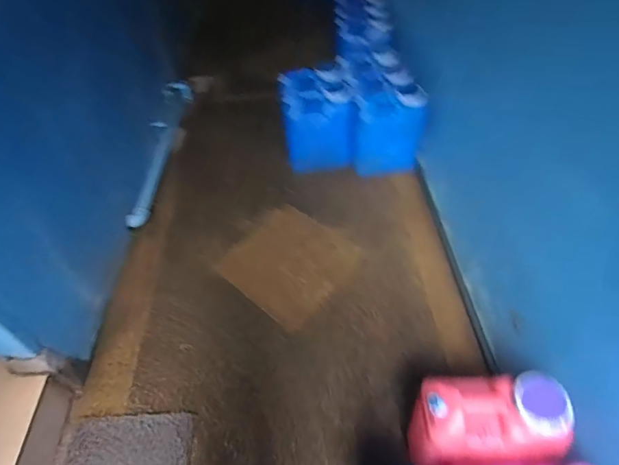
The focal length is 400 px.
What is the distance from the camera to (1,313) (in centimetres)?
109.8

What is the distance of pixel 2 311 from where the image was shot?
110.0 cm

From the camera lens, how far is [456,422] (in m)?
0.918

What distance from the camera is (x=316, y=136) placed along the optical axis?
74.76 inches

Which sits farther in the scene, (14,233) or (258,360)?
(258,360)

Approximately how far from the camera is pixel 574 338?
1.012 m

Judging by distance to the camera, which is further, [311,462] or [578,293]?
[311,462]

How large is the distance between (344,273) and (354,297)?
0.118 metres

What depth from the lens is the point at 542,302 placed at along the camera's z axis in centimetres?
116.9

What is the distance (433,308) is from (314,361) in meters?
0.494

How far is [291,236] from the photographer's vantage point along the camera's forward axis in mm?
1749

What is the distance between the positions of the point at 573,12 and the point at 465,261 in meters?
0.898

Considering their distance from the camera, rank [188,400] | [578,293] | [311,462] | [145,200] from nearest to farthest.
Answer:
1. [578,293]
2. [311,462]
3. [188,400]
4. [145,200]

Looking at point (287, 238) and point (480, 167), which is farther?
point (287, 238)

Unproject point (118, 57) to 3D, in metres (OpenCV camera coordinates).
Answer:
(-0.845, -0.772, 1.764)

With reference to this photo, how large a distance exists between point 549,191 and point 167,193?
148.9 centimetres

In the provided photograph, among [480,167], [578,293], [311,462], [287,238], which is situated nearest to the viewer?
[578,293]

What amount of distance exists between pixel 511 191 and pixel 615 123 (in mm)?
360

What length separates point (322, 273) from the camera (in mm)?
1653

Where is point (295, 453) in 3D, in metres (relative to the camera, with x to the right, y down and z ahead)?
(-0.044, 0.690, 1.250)

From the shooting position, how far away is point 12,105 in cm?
110.9

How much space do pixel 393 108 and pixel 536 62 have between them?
0.558 metres

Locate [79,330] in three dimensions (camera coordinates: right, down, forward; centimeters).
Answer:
(-77.7, 32.9, 134.2)
